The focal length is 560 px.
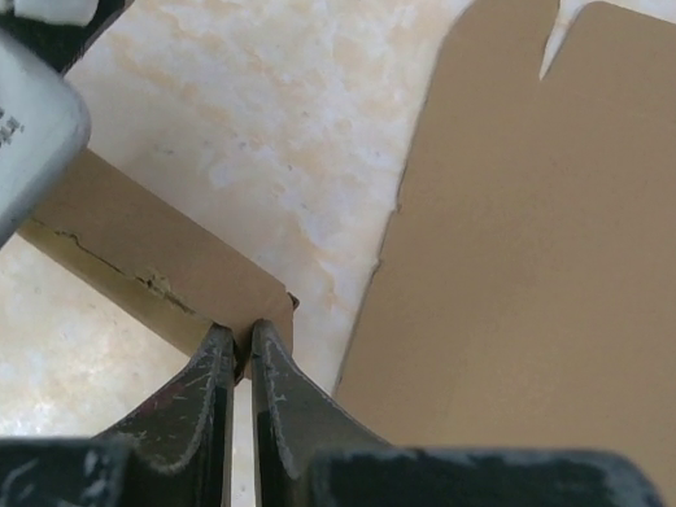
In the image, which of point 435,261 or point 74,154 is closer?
point 74,154

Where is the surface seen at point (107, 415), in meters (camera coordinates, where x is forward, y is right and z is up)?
(0.263, -0.114, -0.080)

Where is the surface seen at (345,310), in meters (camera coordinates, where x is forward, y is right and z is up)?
(0.297, 0.003, -0.030)

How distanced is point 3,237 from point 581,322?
30.7 cm

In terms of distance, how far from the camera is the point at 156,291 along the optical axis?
13.7 centimetres

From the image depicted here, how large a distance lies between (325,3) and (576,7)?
0.152m

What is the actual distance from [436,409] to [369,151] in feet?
0.462

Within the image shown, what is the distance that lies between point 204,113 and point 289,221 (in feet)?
0.246

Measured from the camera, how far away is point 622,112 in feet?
1.129

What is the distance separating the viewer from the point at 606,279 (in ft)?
1.071

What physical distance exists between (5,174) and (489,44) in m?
0.316

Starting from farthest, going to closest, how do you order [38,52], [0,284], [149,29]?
[149,29], [0,284], [38,52]

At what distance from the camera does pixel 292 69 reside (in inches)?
12.26

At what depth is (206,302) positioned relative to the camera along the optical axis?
0.456 feet

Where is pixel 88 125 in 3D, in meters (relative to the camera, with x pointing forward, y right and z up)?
(0.074, -0.035, 0.018)

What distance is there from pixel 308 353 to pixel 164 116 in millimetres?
148

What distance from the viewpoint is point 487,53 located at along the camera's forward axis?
333 millimetres

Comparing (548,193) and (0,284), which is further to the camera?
(548,193)

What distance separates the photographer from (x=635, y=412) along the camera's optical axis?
317mm

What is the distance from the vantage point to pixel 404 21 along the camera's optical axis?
330 mm

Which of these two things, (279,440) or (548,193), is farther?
(548,193)

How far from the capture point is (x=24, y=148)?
0.068 m

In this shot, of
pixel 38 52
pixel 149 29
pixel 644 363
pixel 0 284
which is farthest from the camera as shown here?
pixel 644 363
